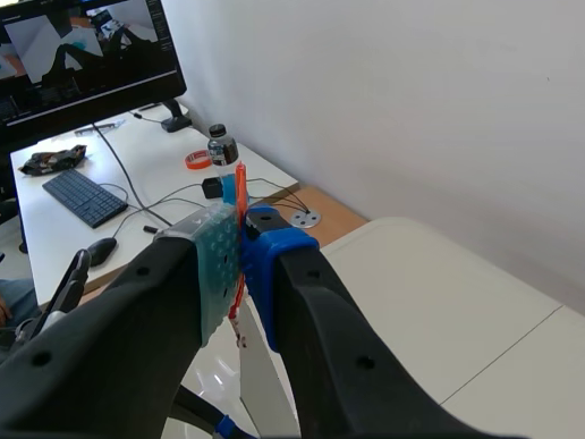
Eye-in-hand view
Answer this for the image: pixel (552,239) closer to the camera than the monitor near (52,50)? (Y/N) Y
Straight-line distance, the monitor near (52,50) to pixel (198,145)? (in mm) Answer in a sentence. The distance of the monitor near (52,50) from pixel (198,145) is about 517 mm.
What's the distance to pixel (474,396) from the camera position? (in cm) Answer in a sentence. Pixel (474,396) appears at a camera distance of 44.6 cm.
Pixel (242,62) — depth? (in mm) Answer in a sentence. Pixel (242,62) has a depth from the camera of 1253 mm.
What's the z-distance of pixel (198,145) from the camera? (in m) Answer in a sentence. From the viewpoint of this photo, pixel (198,145) is 1.523 m away.
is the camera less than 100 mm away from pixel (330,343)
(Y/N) Y
